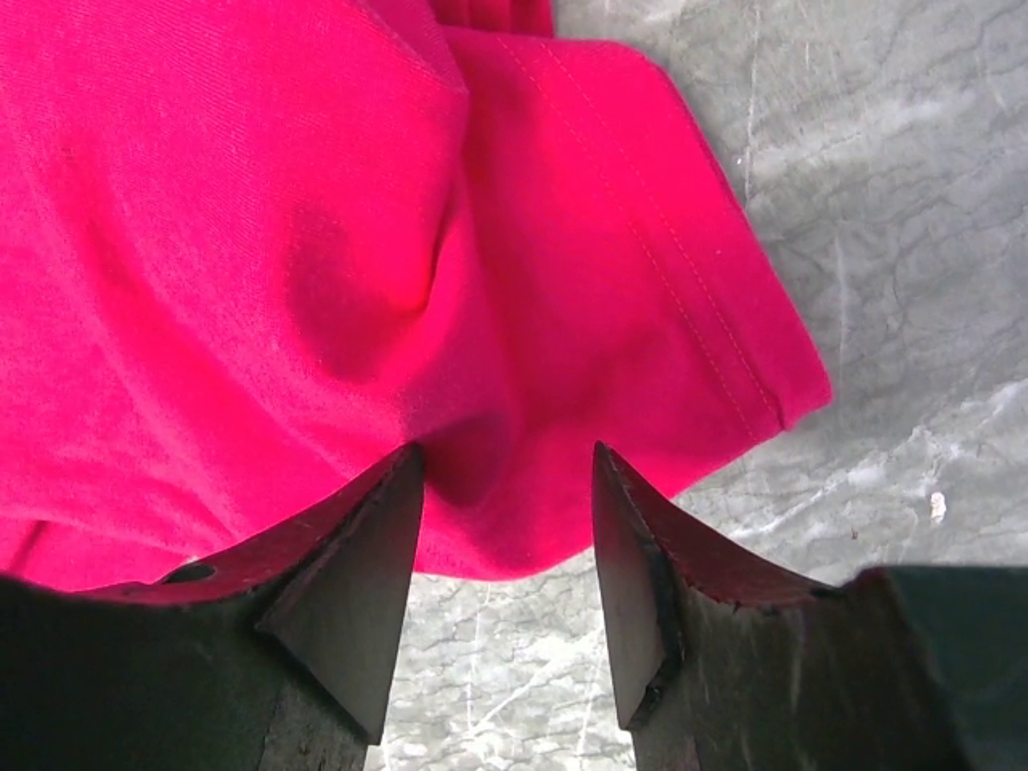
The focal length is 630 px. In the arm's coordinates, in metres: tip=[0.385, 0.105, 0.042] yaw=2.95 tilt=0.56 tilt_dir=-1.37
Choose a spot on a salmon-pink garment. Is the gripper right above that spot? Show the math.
Salmon-pink garment: at (315, 233)
Going straight down, the gripper lands at: (509, 454)
Error right in the picture ~ -0.037 m
Error up in the picture ~ 0.053 m
Picture right, in the arm's axes = (cos(yaw), sin(yaw)) = (cos(2.95), sin(2.95)) = (-0.982, 0.190)
Picture up, in the arm's axes = (-sin(yaw), cos(yaw)) = (-0.190, -0.982)
Move = error right * picture right + error up * picture up = -0.037 * (-0.982, 0.190) + 0.053 * (-0.190, -0.982) = (0.026, -0.059) m
Target = tip + move = (0.385, 0.105) + (0.026, -0.059) = (0.411, 0.046) m
Distance to move = sqrt(0.026**2 + (-0.059)**2) = 0.064 m
Lined up (within 0.02 m)? 0.064 >= 0.02, so no
